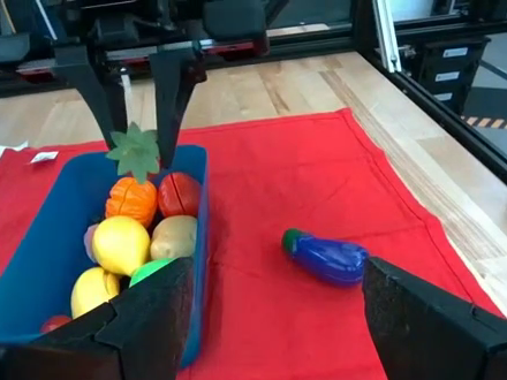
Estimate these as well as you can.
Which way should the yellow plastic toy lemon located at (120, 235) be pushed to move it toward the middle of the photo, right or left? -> Right
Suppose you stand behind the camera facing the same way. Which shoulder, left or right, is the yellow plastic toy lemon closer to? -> Left
